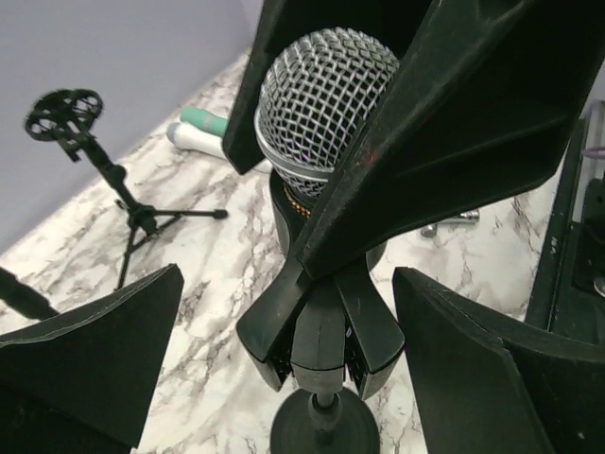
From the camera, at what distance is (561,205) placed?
526 millimetres

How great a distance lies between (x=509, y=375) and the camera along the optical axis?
70 millimetres

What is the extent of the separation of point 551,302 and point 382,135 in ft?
1.525

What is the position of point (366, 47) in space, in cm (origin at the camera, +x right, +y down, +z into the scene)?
(1.8, -5.3, 10.6)

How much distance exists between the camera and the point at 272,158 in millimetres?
115

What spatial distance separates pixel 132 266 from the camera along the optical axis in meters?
0.538

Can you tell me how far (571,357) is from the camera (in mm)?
60

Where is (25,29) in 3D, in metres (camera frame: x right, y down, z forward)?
(-0.391, -0.282, 0.513)

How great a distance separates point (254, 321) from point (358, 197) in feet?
0.159

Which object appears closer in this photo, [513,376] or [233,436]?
[513,376]

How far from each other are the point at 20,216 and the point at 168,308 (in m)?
0.609

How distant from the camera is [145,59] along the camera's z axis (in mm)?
686

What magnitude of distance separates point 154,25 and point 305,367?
0.763 meters

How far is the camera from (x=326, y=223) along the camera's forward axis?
10.0 cm

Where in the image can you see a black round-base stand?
(320,429)

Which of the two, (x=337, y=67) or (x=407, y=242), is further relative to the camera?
(x=407, y=242)

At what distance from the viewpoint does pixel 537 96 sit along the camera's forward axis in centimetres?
9.3
